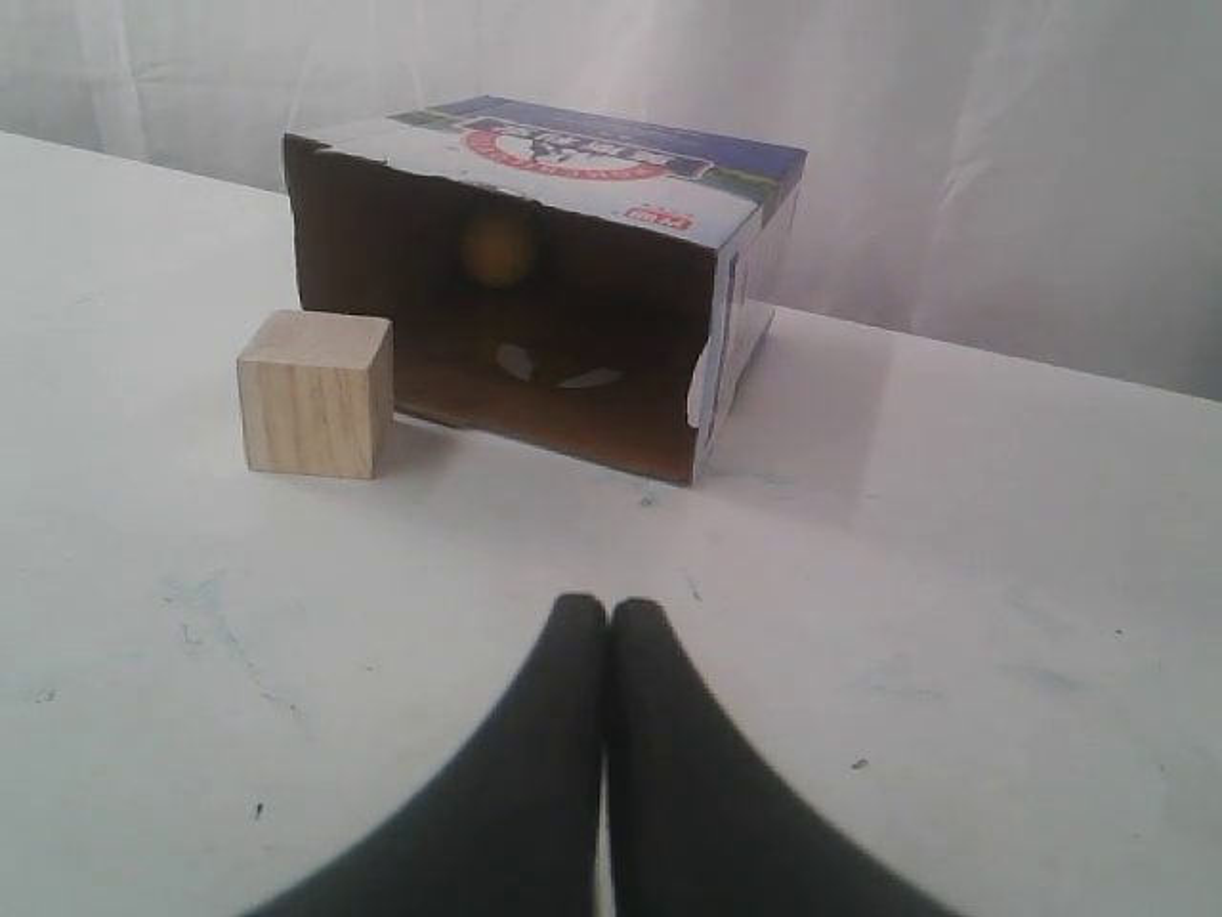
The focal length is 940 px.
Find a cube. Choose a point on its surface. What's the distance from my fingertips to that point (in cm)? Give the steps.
Where the fingertips would meet: at (604, 668), depth ≈ 12.0 cm
Cube: at (314, 394), depth ≈ 44.3 cm
Ahead = object depth − fingertip depth = 44.3 − 12.0 = 32.3 cm
Right of the fingertips ≈ -13.8 cm
Down from the fingertips ≈ -4.3 cm
Distance = √(ahead² + right² + down²) = √(32.3² + (-13.8)² + (-4.3)²) = 35.4 cm
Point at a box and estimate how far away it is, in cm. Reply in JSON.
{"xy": [573, 172], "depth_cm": 49.2}
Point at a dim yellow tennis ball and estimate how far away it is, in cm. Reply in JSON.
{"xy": [499, 249], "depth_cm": 65.2}
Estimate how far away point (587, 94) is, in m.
0.79
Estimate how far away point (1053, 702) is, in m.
0.38
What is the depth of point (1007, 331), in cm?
75.8
